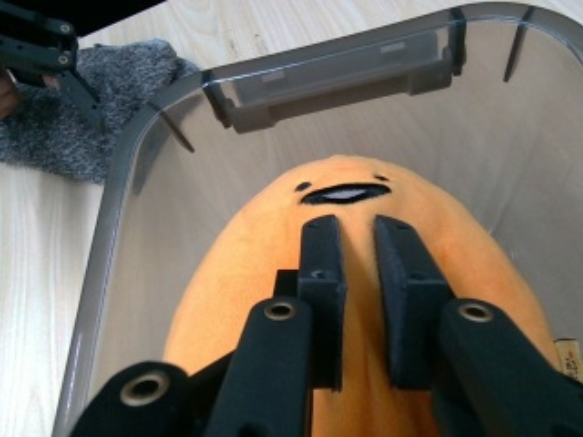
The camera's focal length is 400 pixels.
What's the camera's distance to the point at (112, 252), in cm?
The point at (112, 252) sits about 12.5 centimetres away.
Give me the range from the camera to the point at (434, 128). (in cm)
It's roughly 26.8 centimetres from the lens.
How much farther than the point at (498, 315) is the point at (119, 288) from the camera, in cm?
About 5.8 centimetres.
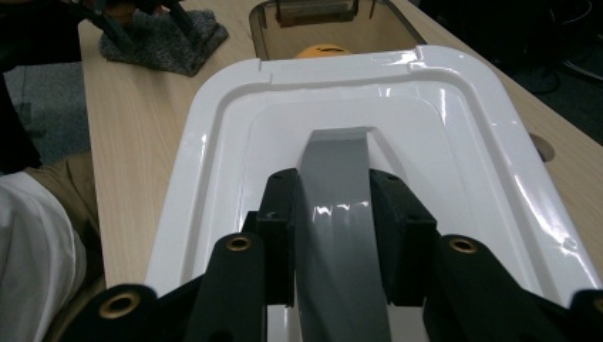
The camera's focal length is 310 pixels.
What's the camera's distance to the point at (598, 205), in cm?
The point at (598, 205) sits about 35.2 centimetres away.
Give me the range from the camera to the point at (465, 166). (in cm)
It's roughly 14.1 centimetres from the lens.
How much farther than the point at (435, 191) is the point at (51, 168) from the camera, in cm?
About 32.0 centimetres.
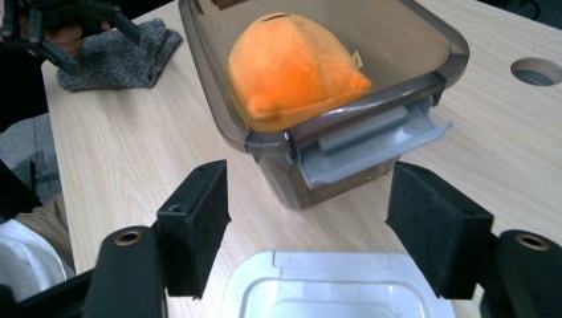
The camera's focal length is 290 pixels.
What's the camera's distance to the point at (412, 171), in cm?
The point at (412, 171) sits about 9.0 centimetres away.
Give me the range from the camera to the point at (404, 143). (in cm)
It's roughly 16.5 centimetres from the lens.
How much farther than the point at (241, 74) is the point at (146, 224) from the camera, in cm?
About 4.2 centimetres.
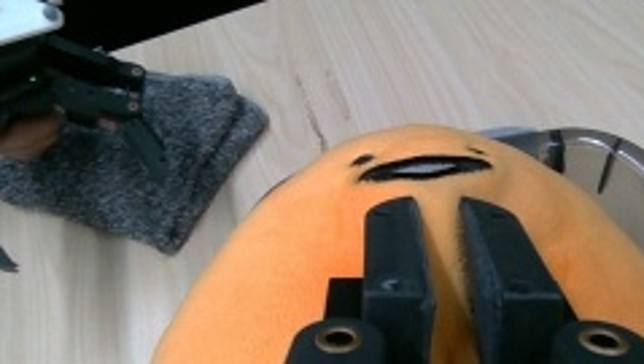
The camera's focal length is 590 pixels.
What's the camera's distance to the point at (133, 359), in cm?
The point at (133, 359) sits about 35.3 centimetres away.
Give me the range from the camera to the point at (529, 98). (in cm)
It's roughly 40.8 centimetres from the lens.
